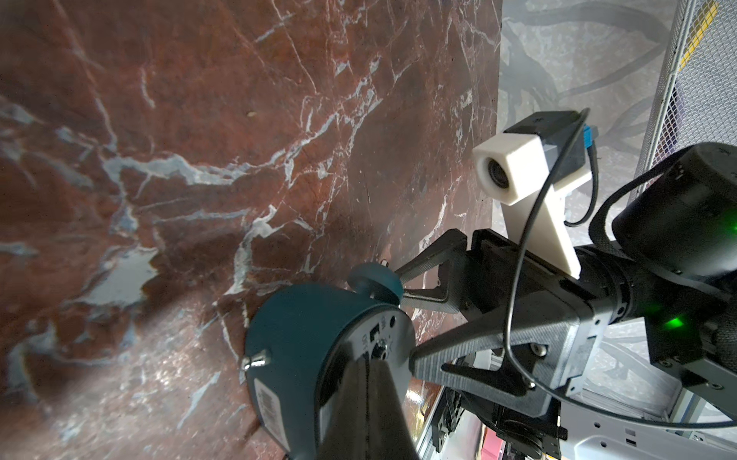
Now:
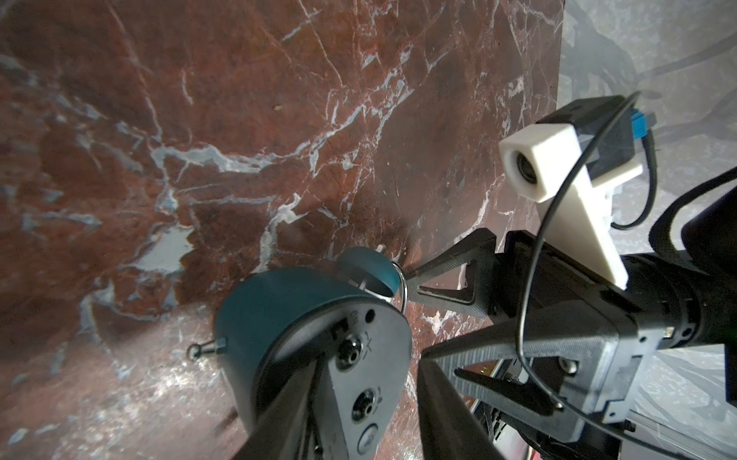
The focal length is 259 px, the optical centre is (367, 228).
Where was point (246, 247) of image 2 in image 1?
[218, 266]
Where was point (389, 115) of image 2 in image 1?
[361, 123]
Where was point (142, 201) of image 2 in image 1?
[92, 222]
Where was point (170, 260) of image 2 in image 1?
[129, 289]
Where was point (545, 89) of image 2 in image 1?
[488, 102]
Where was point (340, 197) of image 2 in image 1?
[316, 207]
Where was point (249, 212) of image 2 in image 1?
[221, 228]
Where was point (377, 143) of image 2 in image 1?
[350, 151]
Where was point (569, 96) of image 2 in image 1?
[506, 109]
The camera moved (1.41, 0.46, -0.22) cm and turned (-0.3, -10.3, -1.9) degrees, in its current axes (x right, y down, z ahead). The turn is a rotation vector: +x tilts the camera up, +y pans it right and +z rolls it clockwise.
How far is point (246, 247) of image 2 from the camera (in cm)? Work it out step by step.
Same point in image 1: (218, 266)
Lens distortion: small
Without the rotation = (218, 266) rotated by (0.3, 10.3, 1.9) degrees = (274, 258)
Shift in x = 274 − 246 = 28 px
Pixels from centre = 274 − 367 = -93 px
Depth = (focal length × move right − pixels from centre × move ahead) ÷ shift = (259 × 1.41 − (-93) × (-0.22)) ÷ 28 = (365.19 − 20.46) ÷ 28 = 344.73 ÷ 28 = 12.3 cm
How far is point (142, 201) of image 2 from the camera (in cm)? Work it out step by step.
Same point in image 1: (92, 222)
Lens distortion: small
Without the rotation = (92, 222) rotated by (0.3, 10.3, 1.9) degrees = (176, 215)
Shift in x = 176 − 142 = 34 px
Pixels from centre = 176 − 367 = -191 px
Depth = (focal length × move right − pixels from centre × move ahead) ÷ shift = (259 × 1.41 − (-191) × (-0.22)) ÷ 34 = (365.19 − 42.02) ÷ 34 = 323.17 ÷ 34 = 9.5 cm
